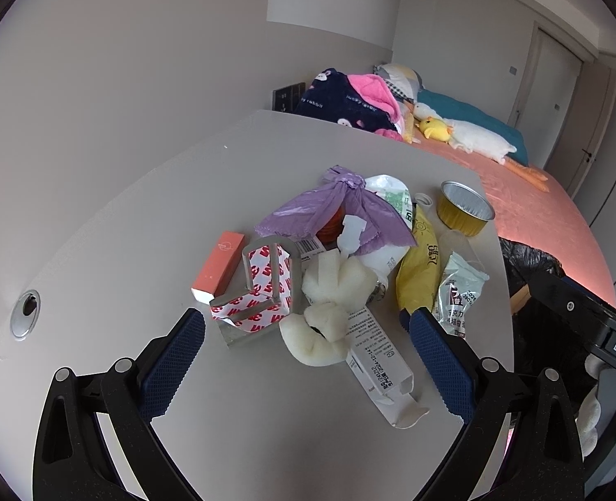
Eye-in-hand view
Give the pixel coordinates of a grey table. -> 151,214
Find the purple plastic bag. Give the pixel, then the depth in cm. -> 331,214, 19.4 cm
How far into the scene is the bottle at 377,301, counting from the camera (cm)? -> no bottle in view
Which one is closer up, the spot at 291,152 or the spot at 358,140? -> spot at 291,152
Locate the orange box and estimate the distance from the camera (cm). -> 219,266, 18.8 cm
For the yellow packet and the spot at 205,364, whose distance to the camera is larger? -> yellow packet
